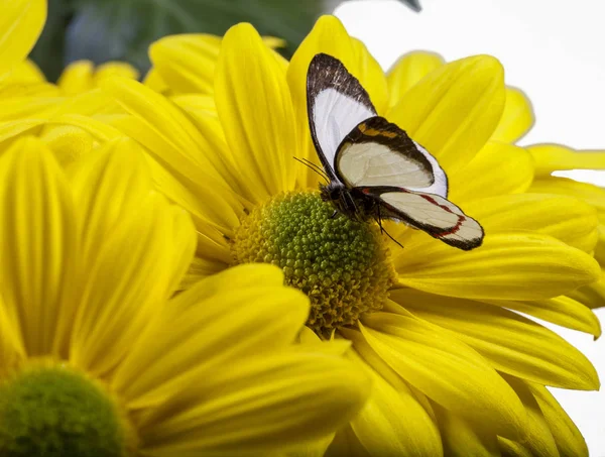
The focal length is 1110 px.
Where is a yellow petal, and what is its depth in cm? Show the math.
Location: (498, 268)
Edge pixels: (397, 268), (597, 268)
Size in the image = 597 - 397 = 200 px
True size: about 2.7 cm
Depth = focal length * true size / size in the image = 1110 * 2.7 / 200 = 15.0 cm
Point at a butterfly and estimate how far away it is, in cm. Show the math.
Location: (377, 160)
Edge pixels: (307, 74), (464, 249)
Size in the image = sqrt((464 - 307)^2 + (249 - 74)^2) = 235 px
True size: about 3.1 cm
Depth = focal length * true size / size in the image = 1110 * 3.1 / 235 = 14.6 cm
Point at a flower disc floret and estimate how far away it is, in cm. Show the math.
Location: (319, 256)
Edge pixels: (252, 212), (383, 301)
Size in the image = sqrt((383 - 252)^2 + (301 - 212)^2) = 158 px
True size: about 2.1 cm
Depth = focal length * true size / size in the image = 1110 * 2.1 / 158 = 14.8 cm
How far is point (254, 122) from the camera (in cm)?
15.3
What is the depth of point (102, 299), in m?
0.123
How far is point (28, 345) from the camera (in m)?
0.124
